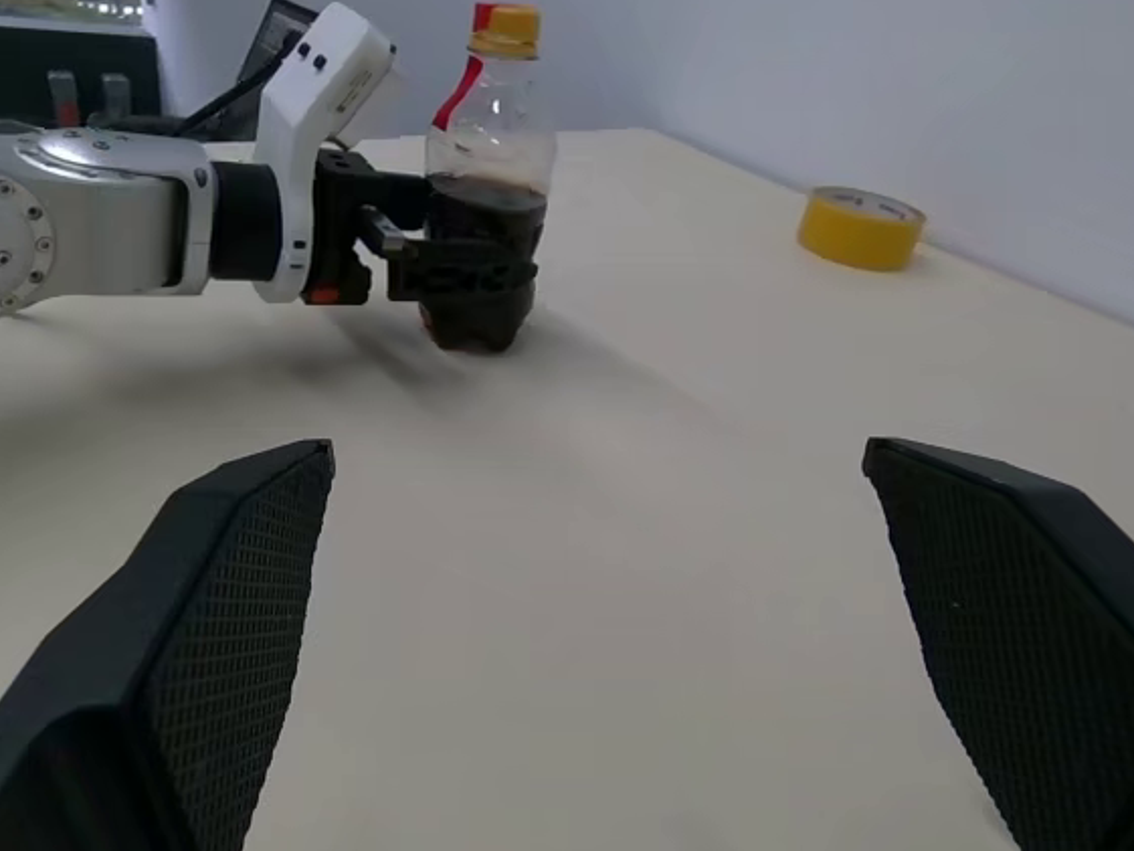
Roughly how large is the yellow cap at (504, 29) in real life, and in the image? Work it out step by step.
Physical span ≈ 2.7 cm
Edges: (476, 26), (538, 33)
Span in pixels = √((538 - 476)² + (33 - 26)²) = 62 px
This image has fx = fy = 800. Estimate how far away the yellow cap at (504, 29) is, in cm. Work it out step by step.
Distance from the camera = focal length × physical span / span in pixels = 800 × 2.7 / 62 = 34.8 cm
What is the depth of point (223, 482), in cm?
8.1
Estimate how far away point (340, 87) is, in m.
0.305
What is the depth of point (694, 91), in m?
0.821
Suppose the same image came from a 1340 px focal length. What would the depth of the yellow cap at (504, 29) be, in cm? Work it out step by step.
Distance from the camera = focal length × physical span / span in pixels = 1340 × 2.7 / 62 = 58.4 cm
